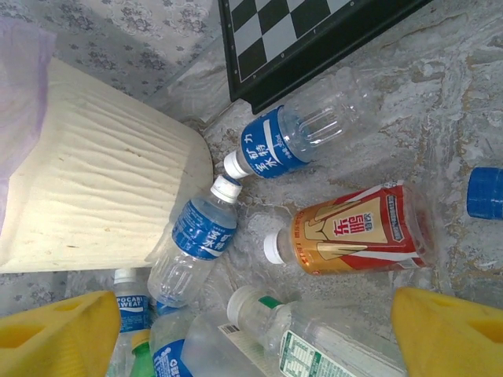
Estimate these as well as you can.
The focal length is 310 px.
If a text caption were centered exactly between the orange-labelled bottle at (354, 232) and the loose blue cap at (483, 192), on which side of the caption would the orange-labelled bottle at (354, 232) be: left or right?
left
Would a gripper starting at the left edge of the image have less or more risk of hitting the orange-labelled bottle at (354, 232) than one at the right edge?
less
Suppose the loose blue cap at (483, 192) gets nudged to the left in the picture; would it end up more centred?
yes
